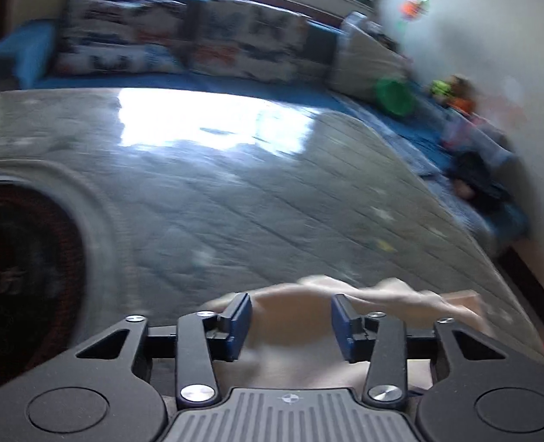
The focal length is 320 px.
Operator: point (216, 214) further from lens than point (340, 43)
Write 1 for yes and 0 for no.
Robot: 0
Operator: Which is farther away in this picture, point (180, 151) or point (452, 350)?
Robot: point (180, 151)
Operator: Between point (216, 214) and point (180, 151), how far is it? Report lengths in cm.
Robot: 10.9
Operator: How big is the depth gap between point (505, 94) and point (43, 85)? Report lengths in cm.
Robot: 57.5
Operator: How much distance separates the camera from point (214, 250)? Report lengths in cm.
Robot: 27.1
